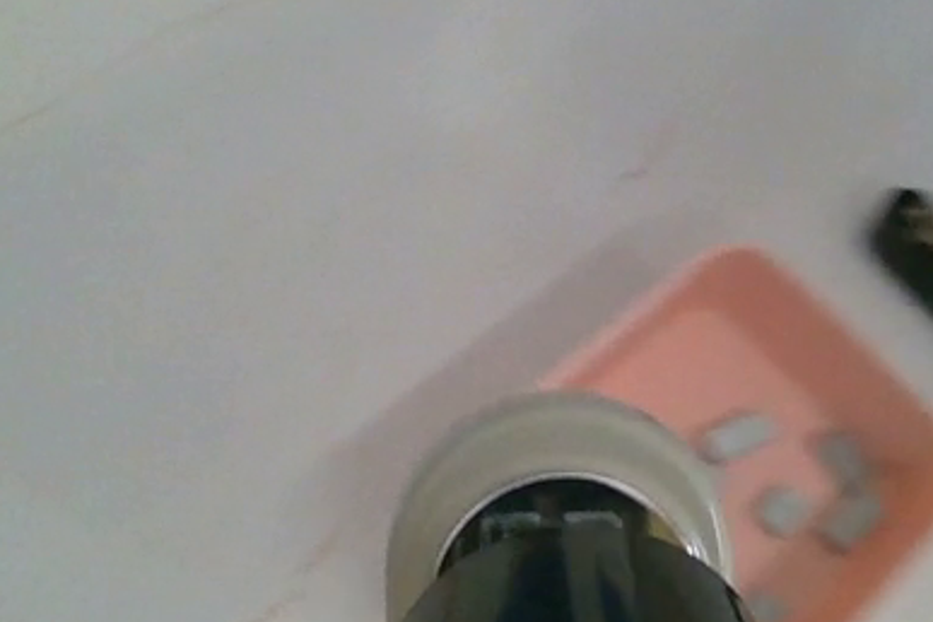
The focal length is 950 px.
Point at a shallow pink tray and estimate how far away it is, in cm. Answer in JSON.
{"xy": [729, 336], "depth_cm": 39.0}
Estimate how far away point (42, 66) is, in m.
0.381
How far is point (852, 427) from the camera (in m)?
0.376
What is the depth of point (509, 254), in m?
0.388
